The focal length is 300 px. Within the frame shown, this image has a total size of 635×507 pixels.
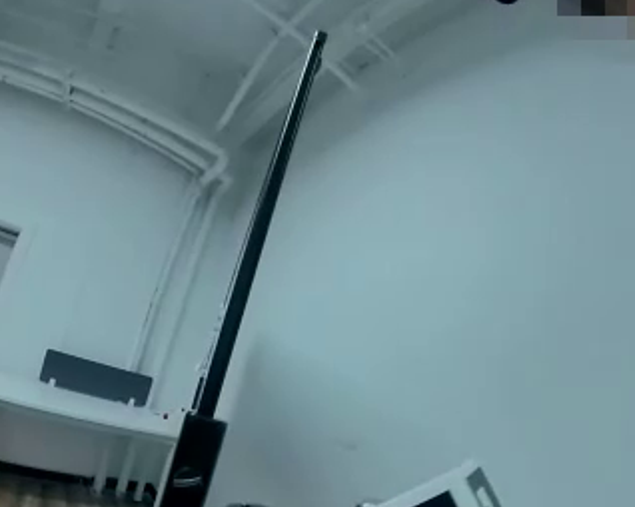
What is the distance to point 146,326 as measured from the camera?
6.562 feet

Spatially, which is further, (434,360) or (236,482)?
(236,482)

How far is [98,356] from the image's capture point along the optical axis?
1717mm

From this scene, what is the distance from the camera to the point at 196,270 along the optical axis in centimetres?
239.1

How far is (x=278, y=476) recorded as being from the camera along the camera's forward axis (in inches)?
41.39

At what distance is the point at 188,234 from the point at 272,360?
1.481m

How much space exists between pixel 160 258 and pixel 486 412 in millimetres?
2319

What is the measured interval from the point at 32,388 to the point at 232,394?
1295 millimetres

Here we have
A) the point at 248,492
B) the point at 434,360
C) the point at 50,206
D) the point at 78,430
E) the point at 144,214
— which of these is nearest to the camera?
the point at 434,360

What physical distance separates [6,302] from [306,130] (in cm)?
250.2

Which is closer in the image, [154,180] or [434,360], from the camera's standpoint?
[434,360]

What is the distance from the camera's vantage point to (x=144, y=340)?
6.440ft

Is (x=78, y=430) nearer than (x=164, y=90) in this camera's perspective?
Yes

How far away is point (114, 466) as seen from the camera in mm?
1520

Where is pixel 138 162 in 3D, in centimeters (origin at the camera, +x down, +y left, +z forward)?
(-83.9, 140.8, 229.5)

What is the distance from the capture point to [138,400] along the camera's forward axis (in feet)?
5.741

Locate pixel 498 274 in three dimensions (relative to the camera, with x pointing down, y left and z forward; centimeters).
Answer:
(3.8, -56.7, 94.3)

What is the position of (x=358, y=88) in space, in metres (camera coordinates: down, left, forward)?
(-0.991, -0.268, 1.875)

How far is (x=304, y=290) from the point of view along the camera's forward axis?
1.551 meters

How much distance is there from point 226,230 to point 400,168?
167.2 cm

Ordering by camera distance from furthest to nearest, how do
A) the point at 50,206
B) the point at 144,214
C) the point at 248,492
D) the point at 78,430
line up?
the point at 144,214, the point at 50,206, the point at 78,430, the point at 248,492

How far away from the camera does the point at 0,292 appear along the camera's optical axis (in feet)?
4.435

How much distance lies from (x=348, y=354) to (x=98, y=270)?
1.891 m
